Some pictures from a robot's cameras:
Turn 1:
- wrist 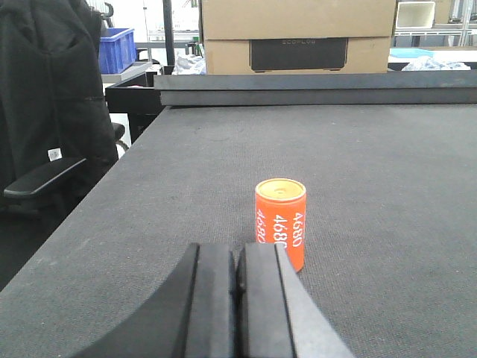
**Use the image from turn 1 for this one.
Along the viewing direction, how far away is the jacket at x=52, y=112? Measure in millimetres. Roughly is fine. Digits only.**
919

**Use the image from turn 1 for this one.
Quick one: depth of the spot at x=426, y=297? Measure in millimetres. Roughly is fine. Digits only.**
310

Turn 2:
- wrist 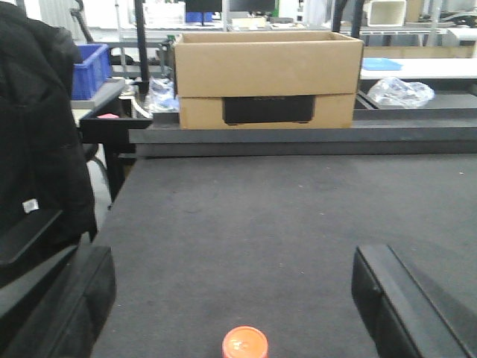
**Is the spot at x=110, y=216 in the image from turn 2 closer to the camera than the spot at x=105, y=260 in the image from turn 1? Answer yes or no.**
no

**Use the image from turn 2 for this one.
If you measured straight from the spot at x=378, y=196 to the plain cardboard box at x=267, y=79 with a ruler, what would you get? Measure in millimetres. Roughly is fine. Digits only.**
368

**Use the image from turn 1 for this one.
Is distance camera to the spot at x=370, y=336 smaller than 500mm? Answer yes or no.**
yes

